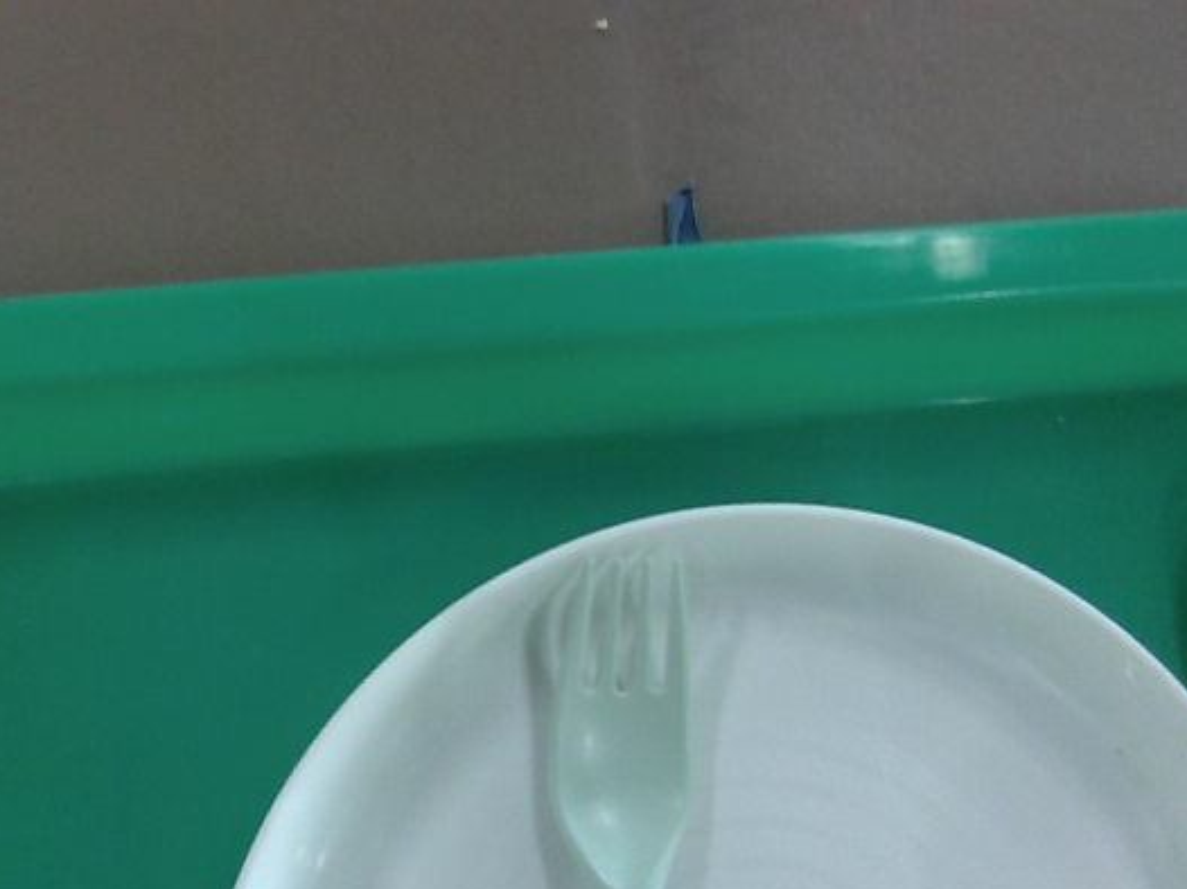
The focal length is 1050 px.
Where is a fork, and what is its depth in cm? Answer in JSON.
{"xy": [621, 705], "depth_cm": 18.5}
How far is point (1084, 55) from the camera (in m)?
0.21
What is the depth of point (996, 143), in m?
0.21
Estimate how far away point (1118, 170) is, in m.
0.21
